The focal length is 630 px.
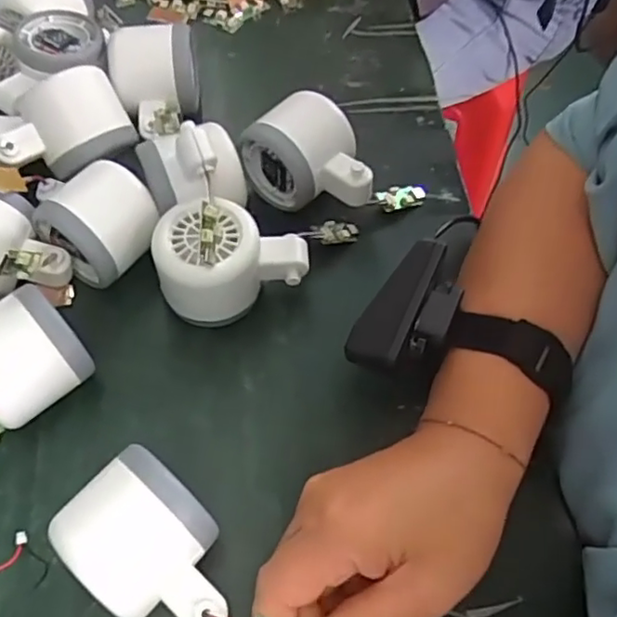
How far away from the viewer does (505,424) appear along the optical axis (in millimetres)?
285

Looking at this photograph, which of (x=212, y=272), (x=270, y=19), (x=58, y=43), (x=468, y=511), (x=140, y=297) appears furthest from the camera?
(x=270, y=19)

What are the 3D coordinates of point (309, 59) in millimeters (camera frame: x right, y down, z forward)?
(0, -188, 472)

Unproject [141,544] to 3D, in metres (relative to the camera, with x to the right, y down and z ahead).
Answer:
(-0.070, 0.099, 0.260)

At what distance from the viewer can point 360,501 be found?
0.258 m

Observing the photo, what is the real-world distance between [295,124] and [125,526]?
23.9 cm

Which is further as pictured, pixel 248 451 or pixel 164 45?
pixel 164 45

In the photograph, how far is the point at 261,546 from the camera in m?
0.319

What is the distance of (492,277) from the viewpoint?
341 mm

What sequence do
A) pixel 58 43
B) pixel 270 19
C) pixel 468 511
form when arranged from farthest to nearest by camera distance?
pixel 270 19, pixel 58 43, pixel 468 511

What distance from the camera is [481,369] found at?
298 mm

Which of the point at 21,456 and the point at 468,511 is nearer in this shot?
the point at 468,511

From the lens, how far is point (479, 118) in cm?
89.5

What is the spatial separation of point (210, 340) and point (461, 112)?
0.657 m

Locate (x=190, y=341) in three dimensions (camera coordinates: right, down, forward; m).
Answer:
(-0.069, 0.019, 0.357)

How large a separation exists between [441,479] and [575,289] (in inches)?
4.98

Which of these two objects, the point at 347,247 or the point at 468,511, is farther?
the point at 347,247

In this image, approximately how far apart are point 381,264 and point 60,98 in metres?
0.221

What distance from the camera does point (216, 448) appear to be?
0.335 metres

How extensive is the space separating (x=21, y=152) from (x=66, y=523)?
0.219 meters

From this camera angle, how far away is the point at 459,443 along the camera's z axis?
0.916ft

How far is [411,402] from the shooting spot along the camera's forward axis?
349 millimetres

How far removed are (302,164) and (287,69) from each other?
0.460 feet
